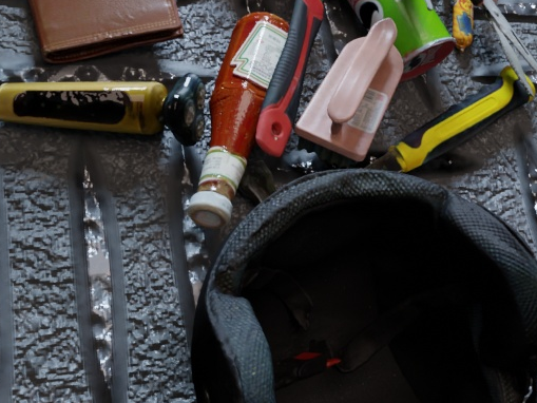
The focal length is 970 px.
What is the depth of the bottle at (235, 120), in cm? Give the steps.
Endpoints: (265, 11), (199, 226)
Physical size ≈ 18.9 cm
Size in pixels = √((265 - 199)² + (226 - 11)²) = 225 px
Depth = focal length × physical size / size in pixels = 970 × 18.9 / 225 = 81.5 cm
